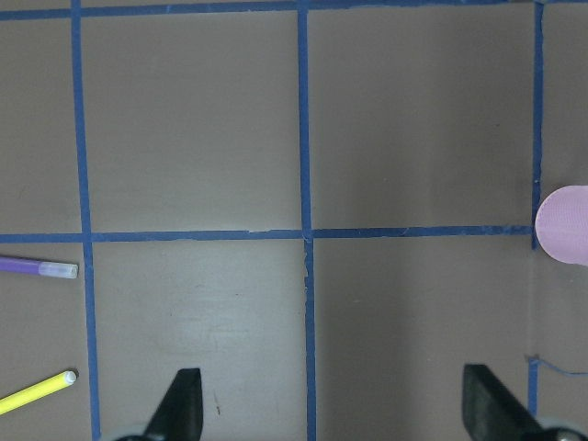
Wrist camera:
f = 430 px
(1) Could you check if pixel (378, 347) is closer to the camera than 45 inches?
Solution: Yes
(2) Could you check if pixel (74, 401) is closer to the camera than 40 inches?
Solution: Yes
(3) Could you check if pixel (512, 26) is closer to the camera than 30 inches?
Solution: Yes
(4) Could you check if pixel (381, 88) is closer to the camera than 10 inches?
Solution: No
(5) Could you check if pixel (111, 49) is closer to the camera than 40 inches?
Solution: Yes
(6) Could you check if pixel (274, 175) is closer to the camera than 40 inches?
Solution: Yes
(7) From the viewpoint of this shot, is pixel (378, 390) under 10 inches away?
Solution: No
